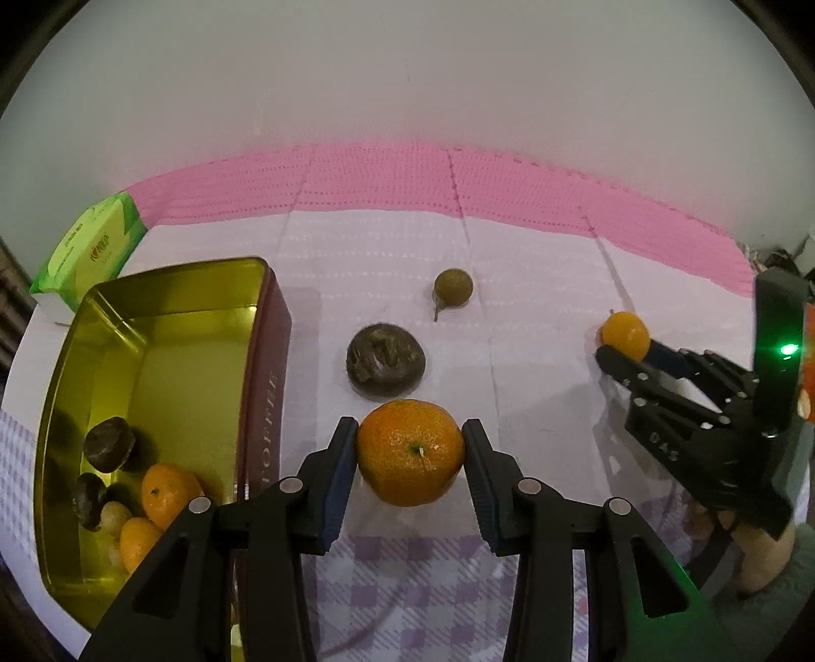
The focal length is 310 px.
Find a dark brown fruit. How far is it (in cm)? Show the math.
Pixel: (386, 361)
Opposite edges: (346, 360), (425, 360)
Apparent size = 425 - 346 = 79 px
Real size ≈ 4.3 cm
Depth = focal length · real size / apparent size = 310 · 4.3 / 79 = 16.9 cm
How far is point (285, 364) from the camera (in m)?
0.180
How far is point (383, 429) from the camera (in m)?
0.104
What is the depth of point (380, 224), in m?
0.252
